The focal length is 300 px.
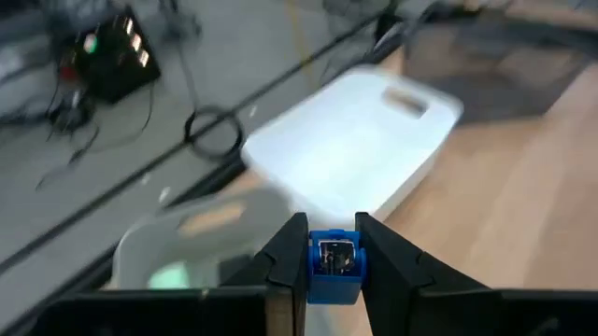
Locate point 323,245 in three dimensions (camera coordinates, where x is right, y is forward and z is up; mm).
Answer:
(6, 86, -21)

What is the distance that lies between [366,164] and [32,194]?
1884mm

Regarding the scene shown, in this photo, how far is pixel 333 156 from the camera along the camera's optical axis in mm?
358

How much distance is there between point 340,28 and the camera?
98.24 inches

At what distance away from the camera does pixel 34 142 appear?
181.9cm

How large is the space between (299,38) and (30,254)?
2199 millimetres

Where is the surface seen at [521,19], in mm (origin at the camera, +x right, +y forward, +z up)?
(330, 448, 228)

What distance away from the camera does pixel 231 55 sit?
2.35 metres

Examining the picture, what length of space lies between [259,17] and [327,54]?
3.342 feet

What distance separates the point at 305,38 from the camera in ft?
8.11

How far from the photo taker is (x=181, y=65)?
2.29 m

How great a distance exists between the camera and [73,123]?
188.4 cm

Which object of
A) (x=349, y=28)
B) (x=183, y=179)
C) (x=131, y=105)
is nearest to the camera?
(x=183, y=179)

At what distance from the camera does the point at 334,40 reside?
2407 mm

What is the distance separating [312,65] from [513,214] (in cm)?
201.7

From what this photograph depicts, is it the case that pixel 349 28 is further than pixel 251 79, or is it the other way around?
pixel 349 28

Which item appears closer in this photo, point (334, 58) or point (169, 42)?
point (334, 58)
